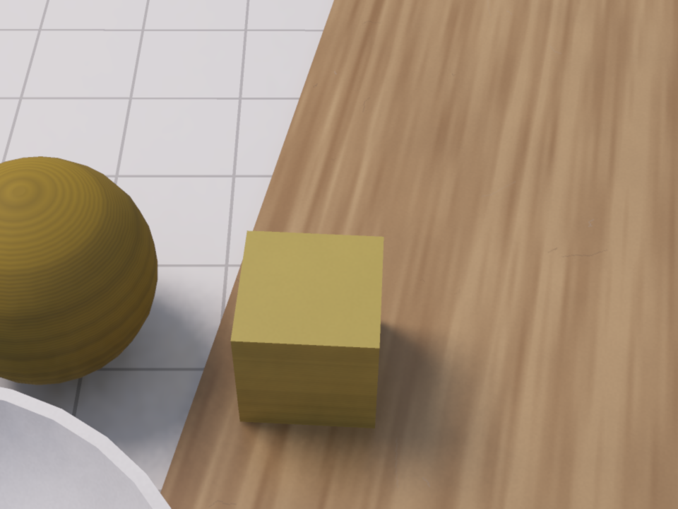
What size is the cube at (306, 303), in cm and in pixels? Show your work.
Real size ≈ 4.8 cm
Edge pixels: (301, 424), (310, 233)
Size in pixels = sqrt((310 - 301)^2 + (424 - 233)^2) = 191 px
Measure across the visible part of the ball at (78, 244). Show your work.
Real size ≈ 5.2 cm
Edge pixels: (78, 163), (78, 377)
Size in pixels = 377 - 163 = 214 px
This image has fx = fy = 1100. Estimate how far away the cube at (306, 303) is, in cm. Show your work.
Depth = focal length * real size / size in pixels = 1100 * 4.8 / 191 = 27.6 cm
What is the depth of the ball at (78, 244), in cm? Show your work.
Depth = focal length * real size / size in pixels = 1100 * 5.2 / 214 = 26.7 cm
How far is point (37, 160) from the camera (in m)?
0.267
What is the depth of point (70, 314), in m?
0.253
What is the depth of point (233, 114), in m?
0.357
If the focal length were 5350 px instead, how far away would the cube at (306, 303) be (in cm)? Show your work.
Depth = focal length * real size / size in pixels = 5350 * 4.8 / 191 = 134.5 cm
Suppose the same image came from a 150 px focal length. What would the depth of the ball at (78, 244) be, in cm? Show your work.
Depth = focal length * real size / size in pixels = 150 * 5.2 / 214 = 3.6 cm
